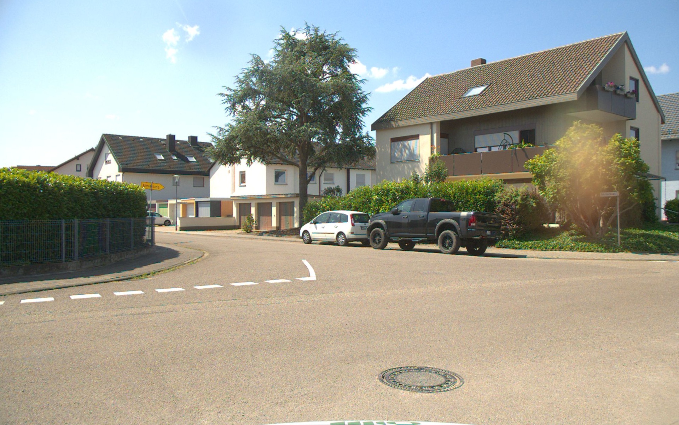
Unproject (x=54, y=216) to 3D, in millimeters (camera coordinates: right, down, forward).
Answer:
(-7533, 193, 14792)

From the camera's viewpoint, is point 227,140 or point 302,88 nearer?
point 302,88

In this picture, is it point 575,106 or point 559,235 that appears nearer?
point 559,235

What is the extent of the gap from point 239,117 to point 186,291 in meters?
24.9

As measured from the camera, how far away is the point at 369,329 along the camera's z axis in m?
6.85

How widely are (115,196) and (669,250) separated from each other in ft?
67.1

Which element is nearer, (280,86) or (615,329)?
(615,329)

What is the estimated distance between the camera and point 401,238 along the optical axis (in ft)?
74.6

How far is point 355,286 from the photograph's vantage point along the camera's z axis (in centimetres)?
1106

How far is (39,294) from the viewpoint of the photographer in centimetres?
1106

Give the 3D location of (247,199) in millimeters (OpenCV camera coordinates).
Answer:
(-8170, -745, 47746)

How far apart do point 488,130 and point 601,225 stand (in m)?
10.5

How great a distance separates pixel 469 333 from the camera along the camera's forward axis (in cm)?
676

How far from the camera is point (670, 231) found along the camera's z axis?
25529 millimetres

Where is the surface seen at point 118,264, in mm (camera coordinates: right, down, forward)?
(-6841, 1581, 17214)

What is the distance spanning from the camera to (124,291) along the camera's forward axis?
11.0 metres

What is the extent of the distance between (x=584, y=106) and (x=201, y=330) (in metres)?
26.4

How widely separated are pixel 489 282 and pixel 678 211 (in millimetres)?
25564

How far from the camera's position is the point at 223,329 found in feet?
22.6

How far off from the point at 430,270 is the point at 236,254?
9.18 meters

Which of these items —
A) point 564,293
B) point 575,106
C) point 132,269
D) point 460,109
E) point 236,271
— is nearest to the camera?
point 564,293

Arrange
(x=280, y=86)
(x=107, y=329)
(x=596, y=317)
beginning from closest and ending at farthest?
(x=107, y=329) < (x=596, y=317) < (x=280, y=86)

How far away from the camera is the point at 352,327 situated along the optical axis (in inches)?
274
